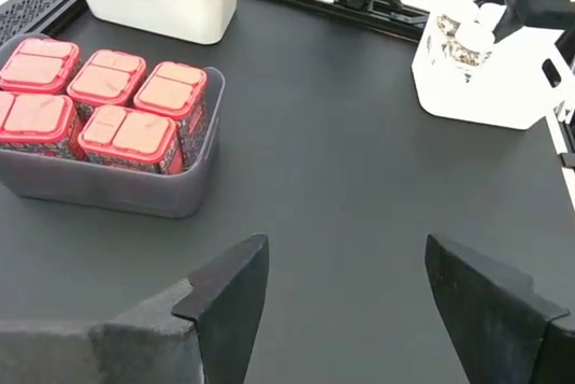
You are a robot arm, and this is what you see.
Please say distance from gripper finger tip until the dark grey tray at (42, 178). In mm, please. Roughly is fine. Just the number. Answer: 294
The white lid at (474, 36): still ahead of the fingertips after they advance 700 millimeters in the direction they face? Answer: no
how much to move the arm left or right and up or down so it lines up with the white lid at (474, 36)
In mm, please. Roughly is fine. Just the number. Positive means right and down. Answer: +188, -93
